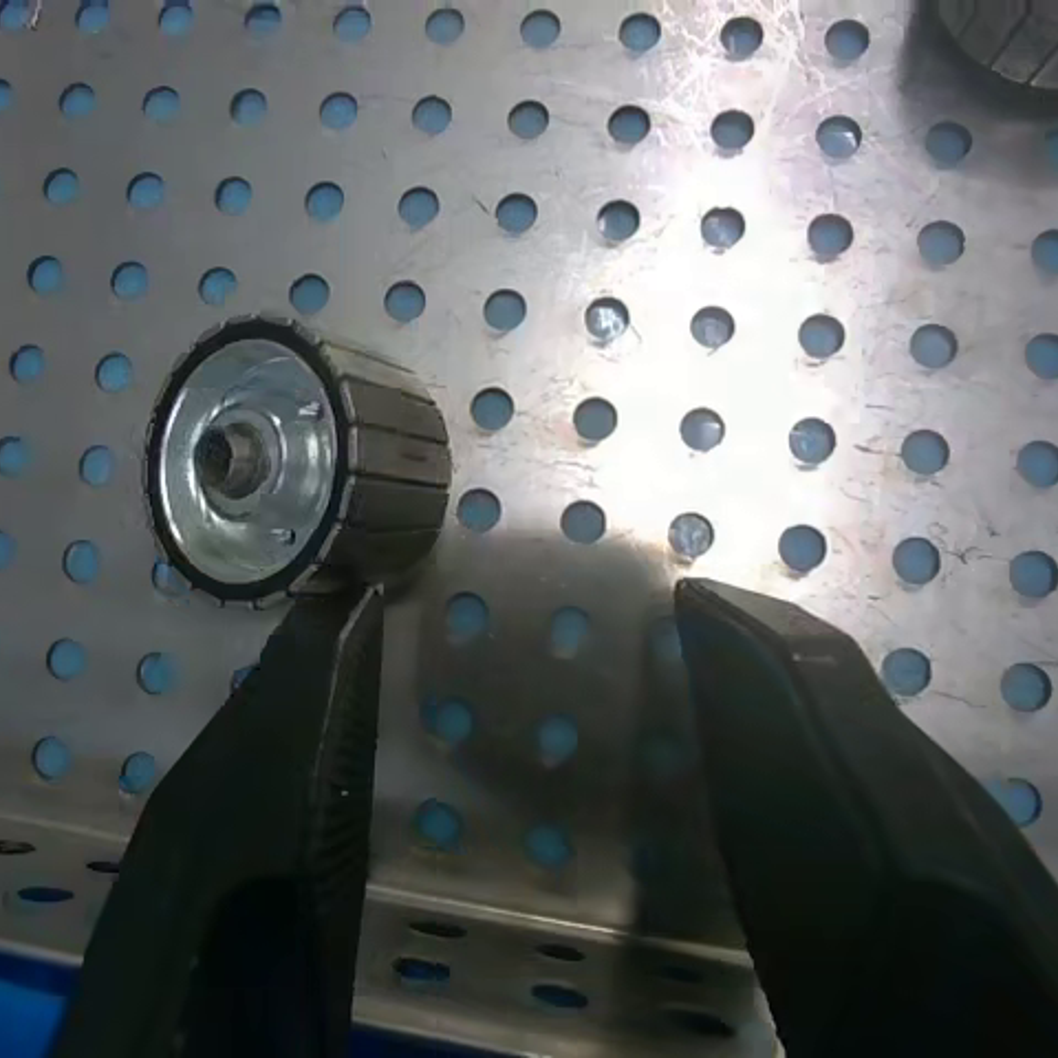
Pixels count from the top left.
- the metal roller at x=296, y=446_width: 4.1 cm
- camera depth of the metal roller at x=296, y=446: 10.3 cm
